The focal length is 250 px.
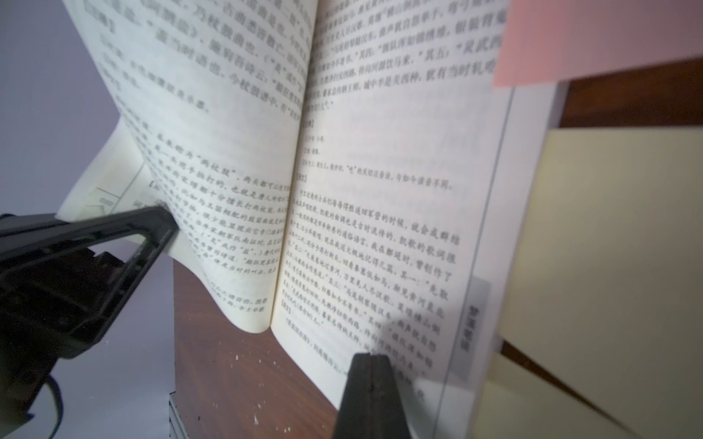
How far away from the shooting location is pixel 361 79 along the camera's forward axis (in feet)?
0.33

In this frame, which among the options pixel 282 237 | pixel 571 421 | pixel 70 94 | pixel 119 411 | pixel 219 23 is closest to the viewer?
pixel 571 421

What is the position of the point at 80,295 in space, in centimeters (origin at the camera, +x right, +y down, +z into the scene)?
(-16.4, 4.1, 14.5)

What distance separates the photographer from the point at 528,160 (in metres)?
0.07

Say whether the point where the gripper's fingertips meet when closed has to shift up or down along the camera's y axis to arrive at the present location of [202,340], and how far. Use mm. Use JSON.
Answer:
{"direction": "down", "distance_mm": 90}

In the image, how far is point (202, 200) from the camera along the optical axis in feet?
0.37

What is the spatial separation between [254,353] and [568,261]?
8.38 inches

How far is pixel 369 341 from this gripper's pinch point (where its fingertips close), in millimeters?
11

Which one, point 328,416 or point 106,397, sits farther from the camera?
point 106,397

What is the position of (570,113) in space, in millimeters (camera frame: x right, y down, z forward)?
(53, -25, 62)

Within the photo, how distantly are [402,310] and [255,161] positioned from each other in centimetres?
8.5

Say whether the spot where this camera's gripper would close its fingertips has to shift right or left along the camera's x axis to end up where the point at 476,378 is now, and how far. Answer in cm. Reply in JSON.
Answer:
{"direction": "right", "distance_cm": 3.6}

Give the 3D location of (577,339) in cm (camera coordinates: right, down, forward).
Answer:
(5.5, 2.8, 6.1)

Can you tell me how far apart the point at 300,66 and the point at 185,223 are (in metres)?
0.09

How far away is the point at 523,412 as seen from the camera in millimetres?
69

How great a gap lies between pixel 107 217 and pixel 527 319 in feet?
0.66

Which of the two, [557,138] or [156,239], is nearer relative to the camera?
[557,138]

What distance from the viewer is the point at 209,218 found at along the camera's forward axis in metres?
0.12

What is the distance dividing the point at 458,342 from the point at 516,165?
0.05 m

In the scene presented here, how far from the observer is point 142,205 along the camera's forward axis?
0.14 meters

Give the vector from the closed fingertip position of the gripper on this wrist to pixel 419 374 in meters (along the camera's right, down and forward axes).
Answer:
(0.022, 0.001, -0.006)

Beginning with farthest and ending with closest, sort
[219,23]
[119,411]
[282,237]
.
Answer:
[119,411] → [282,237] → [219,23]

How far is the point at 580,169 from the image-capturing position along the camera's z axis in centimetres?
6.0

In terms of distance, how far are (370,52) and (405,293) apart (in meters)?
0.09

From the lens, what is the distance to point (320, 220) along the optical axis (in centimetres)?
12.3

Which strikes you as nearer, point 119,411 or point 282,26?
point 282,26

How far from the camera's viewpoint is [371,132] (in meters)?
0.10
